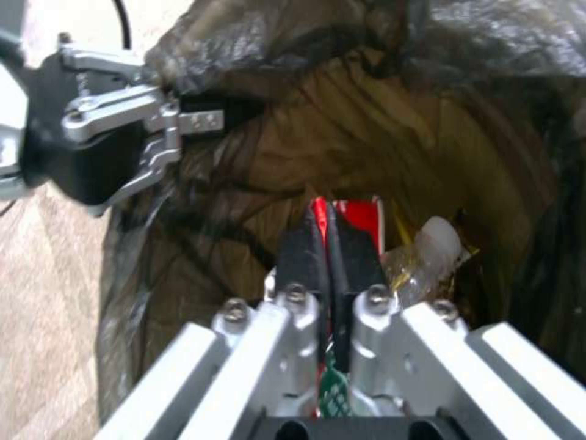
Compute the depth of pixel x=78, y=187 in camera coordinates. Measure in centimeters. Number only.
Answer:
17.6
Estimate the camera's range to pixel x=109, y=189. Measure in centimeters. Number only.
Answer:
18.9
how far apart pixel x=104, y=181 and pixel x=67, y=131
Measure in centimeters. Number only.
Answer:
3.0
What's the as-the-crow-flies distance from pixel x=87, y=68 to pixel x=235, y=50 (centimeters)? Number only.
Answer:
8.9
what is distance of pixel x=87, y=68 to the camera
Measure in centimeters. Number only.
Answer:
17.8
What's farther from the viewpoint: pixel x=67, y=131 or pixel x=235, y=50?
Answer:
pixel x=235, y=50
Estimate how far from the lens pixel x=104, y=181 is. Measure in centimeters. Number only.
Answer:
18.5
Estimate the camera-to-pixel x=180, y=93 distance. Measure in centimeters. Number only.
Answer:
19.5
